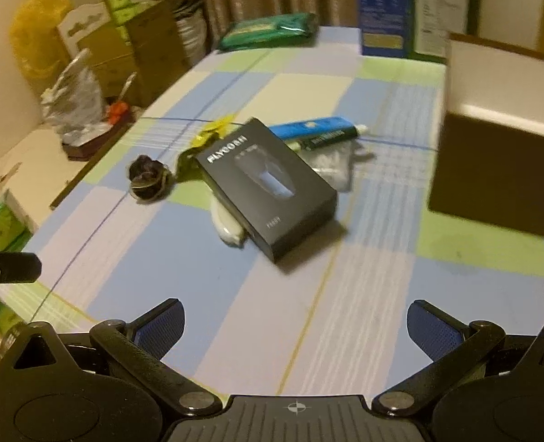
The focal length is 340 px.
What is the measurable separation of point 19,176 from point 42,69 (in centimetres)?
52.1

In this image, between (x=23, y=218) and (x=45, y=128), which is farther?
(x=45, y=128)

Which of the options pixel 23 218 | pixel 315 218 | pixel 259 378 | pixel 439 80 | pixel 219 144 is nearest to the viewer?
pixel 259 378

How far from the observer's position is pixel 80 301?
31.8 cm

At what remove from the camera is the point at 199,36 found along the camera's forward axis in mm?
1492

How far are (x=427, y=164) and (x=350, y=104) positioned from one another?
16.6 centimetres

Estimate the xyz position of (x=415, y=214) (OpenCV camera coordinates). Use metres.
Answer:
(0.146, -0.007, 0.327)

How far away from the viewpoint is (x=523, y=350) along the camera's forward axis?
6.9 cm

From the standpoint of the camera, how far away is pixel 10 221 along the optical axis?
563mm

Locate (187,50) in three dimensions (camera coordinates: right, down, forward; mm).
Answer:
(-423, -827, 1480)

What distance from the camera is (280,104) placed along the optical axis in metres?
0.513

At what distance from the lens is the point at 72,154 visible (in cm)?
105.1

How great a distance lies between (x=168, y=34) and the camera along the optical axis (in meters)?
1.290

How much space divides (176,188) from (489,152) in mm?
351

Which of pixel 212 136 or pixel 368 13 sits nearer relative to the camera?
pixel 212 136

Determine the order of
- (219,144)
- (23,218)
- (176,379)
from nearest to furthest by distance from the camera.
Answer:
(176,379), (219,144), (23,218)

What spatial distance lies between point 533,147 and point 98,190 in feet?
1.719

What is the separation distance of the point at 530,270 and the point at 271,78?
0.512 metres

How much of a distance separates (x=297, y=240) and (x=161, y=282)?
0.140 metres

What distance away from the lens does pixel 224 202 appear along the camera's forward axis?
1.096 ft

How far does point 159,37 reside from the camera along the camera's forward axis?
4.032 ft

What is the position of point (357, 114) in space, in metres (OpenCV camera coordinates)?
(0.121, -0.153, 0.462)
